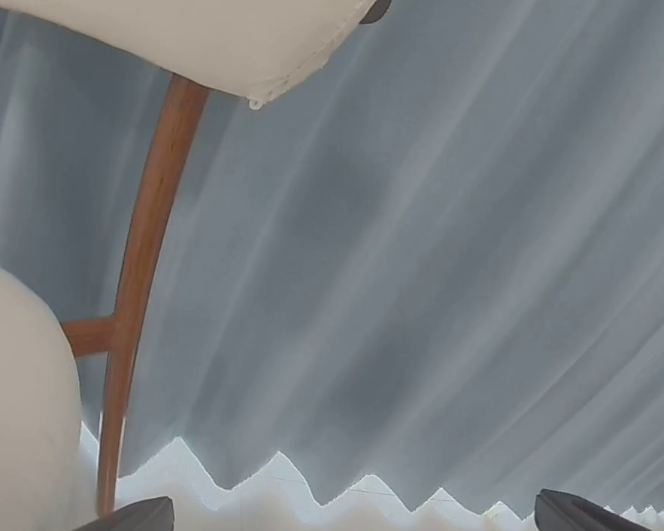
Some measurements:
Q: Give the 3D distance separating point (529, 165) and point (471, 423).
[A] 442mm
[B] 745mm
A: A
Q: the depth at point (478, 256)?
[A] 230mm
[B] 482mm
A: B
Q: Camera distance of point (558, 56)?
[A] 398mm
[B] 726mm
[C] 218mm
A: A
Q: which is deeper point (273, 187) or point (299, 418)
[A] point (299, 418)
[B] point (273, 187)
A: A
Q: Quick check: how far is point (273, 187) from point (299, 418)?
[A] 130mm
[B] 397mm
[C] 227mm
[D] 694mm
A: B
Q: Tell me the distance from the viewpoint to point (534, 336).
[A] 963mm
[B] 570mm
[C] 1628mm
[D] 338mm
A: B
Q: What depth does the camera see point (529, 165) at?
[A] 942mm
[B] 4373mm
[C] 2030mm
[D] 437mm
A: D
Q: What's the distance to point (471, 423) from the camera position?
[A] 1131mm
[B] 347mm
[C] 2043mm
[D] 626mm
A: D
